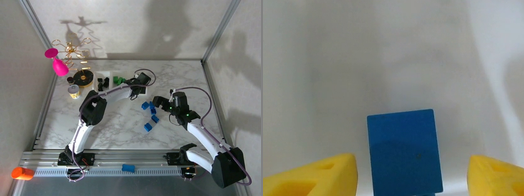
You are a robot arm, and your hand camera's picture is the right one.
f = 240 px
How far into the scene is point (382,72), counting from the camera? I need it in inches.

6.0

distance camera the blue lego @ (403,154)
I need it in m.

0.113

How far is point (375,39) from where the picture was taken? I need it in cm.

15.5

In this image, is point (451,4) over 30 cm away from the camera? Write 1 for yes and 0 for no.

0

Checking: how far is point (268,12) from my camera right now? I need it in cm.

16.1

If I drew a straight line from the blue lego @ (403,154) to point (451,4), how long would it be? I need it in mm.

104

